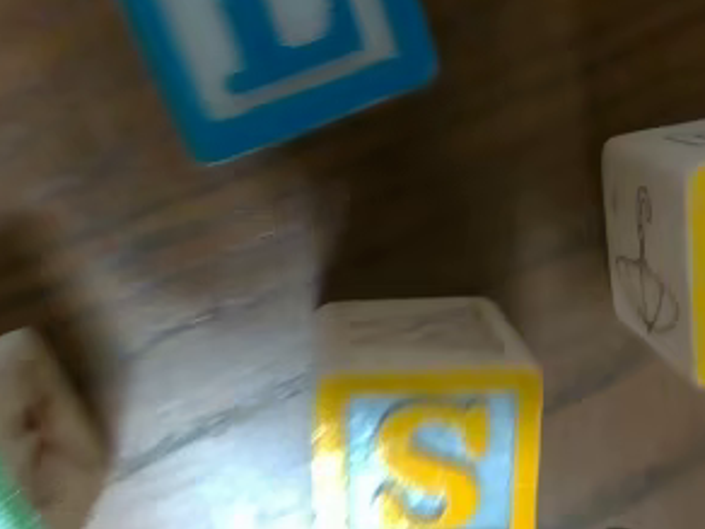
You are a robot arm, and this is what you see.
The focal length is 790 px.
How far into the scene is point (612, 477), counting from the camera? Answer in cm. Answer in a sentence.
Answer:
The z-distance from the camera to point (612, 477) is 13.9 centimeters.
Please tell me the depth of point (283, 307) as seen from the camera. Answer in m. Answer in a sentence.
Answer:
In camera coordinates, point (283, 307) has a depth of 0.129 meters.
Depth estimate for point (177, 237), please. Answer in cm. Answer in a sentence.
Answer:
Seen from the camera, point (177, 237) lies at a depth of 12.5 centimeters.
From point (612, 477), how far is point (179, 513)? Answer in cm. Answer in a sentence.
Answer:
The actual distance between point (612, 477) and point (179, 513) is close to 7.8 centimeters.
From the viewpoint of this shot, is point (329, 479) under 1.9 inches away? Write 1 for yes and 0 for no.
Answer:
0
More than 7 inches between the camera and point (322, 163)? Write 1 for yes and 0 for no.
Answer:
0
